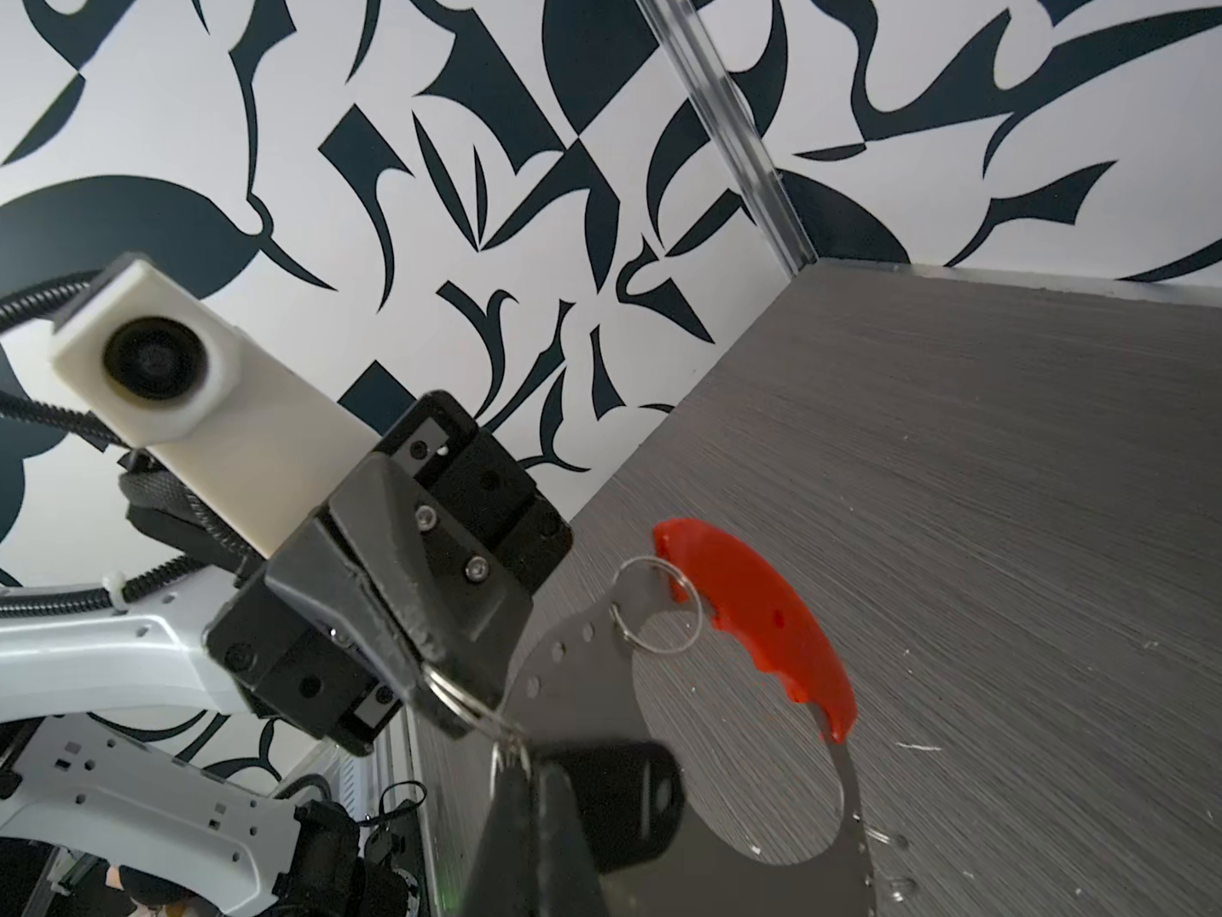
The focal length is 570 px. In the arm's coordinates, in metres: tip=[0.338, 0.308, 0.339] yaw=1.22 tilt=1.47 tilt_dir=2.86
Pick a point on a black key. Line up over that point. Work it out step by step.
Black key: pixel (620, 798)
Going straight down, the gripper lands at: (595, 836)
Gap right in the image ≈ 0.007 m
Gap up in the image ≈ 0.004 m
Image right, in the arm's axes = (cos(yaw), sin(yaw)) = (cos(1.22), sin(1.22)) = (0.344, 0.939)
Image up, in the arm's axes = (-sin(yaw), cos(yaw)) = (-0.939, 0.344)
Move = gap right × image right + gap up × image up = 0.007 × (0.344, 0.939) + 0.004 × (-0.939, 0.344) = (-0.001, 0.008) m
New position = tip + move = (0.338, 0.308) + (-0.001, 0.008) = (0.337, 0.316) m
Length of the move = √((-0.001)² + 0.008²) = 0.008 m
Lined up to begin with (within 0.02 m)? 0.008 < 0.02, so yes
